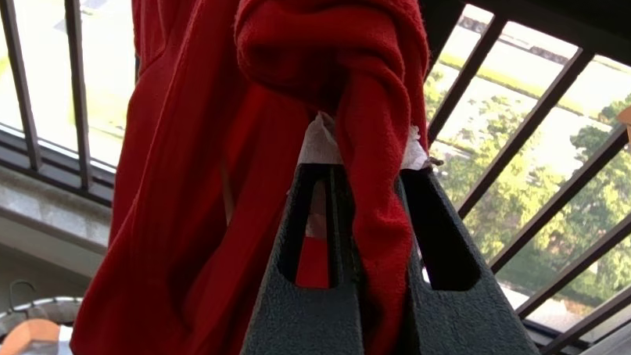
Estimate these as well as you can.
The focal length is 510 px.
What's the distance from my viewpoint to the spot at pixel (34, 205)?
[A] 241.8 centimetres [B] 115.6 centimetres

B

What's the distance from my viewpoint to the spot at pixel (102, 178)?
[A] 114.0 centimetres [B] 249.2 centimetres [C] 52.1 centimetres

A

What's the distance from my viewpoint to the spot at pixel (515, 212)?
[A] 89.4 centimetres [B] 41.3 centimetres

A

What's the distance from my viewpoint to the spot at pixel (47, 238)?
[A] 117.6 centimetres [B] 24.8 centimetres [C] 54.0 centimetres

A

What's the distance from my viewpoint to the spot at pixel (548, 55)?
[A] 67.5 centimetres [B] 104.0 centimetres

A

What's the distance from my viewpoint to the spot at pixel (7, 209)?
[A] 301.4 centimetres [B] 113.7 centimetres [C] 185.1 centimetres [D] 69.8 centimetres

B

